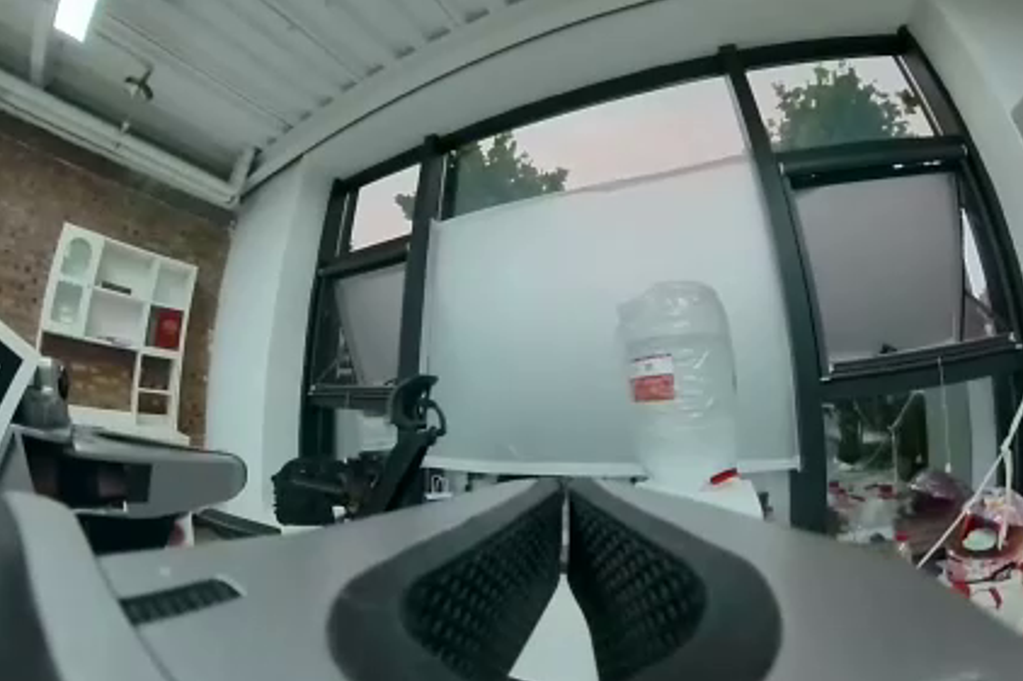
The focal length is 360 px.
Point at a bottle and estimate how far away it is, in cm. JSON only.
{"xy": [677, 374], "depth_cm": 73.9}
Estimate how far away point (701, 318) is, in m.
0.77
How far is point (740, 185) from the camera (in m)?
1.34
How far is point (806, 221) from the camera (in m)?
1.25
